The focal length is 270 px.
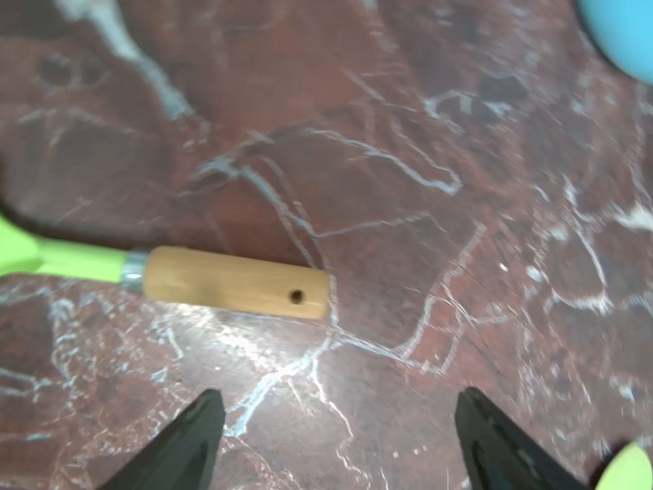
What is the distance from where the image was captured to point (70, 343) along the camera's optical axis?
0.135 m

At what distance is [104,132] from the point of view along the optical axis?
124mm

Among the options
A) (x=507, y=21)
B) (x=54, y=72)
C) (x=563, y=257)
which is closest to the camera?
(x=54, y=72)

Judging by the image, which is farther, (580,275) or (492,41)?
(580,275)

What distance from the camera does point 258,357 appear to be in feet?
0.503

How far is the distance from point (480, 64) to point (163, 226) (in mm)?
187

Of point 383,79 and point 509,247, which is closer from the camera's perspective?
point 383,79

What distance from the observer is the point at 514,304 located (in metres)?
0.183

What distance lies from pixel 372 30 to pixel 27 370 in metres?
0.225

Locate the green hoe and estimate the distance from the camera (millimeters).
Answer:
(185, 276), 120 millimeters

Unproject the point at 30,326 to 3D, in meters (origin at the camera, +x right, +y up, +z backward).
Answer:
(-0.134, -0.035, -0.131)

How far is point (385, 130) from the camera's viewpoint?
0.147m

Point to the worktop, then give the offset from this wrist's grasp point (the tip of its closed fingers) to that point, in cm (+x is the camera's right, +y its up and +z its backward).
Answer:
(414,255), offset (4.9, 4.4, -6.7)

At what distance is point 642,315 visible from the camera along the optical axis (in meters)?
0.211

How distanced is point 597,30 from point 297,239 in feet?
0.661

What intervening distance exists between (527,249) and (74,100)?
25.5 centimetres

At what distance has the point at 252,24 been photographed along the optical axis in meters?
0.127

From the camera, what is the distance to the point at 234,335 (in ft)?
0.489

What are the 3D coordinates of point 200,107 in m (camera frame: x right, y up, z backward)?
(-0.058, 0.059, -0.129)
